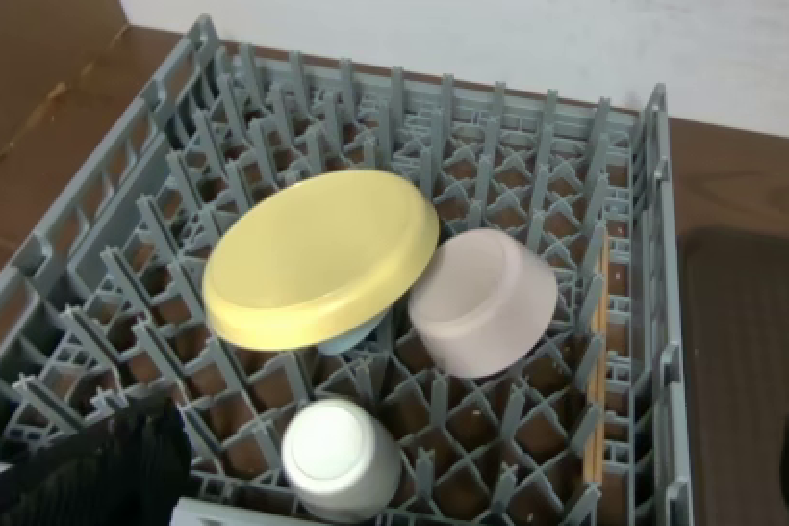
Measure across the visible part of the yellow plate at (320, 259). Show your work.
True span ≈ 17.0 cm
Edge pixels: (209, 313), (429, 203)
Span in the image = √((429 − 209)² + (313 − 203)²) = 246 px
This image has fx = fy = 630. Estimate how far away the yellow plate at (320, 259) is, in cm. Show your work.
Distance = focal length × true span / span in the image = 630 × 17.0 / 246 = 43.5 cm
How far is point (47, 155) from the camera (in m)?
0.66
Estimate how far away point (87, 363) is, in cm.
49.0
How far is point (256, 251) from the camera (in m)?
0.46
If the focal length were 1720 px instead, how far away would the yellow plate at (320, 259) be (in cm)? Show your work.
Distance = focal length × true span / span in the image = 1720 × 17.0 / 246 = 118.9 cm
